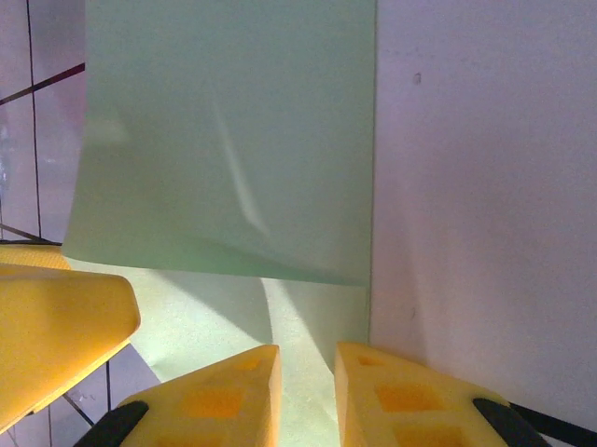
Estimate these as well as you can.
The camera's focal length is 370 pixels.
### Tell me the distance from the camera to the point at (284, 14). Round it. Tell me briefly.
Estimated at 4 inches.

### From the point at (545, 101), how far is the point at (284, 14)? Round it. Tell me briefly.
3 inches

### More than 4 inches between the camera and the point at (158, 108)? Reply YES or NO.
YES

